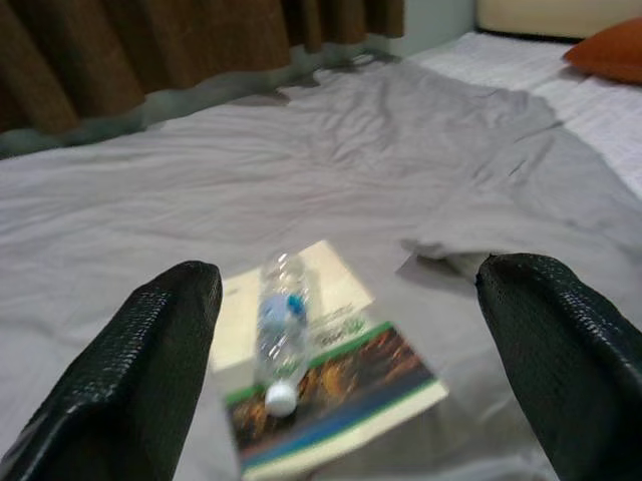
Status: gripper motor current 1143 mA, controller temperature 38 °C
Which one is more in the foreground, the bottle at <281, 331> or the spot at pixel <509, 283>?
The spot at pixel <509, 283>

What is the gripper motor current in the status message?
The gripper motor current is 1143 mA.

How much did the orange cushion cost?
The photo can't show what the cushion cost, so I can't tell.

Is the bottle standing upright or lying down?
Lying down

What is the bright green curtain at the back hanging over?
The curtain at the back is brown, not bright green, and it hangs down near the edge of the grey sheet.

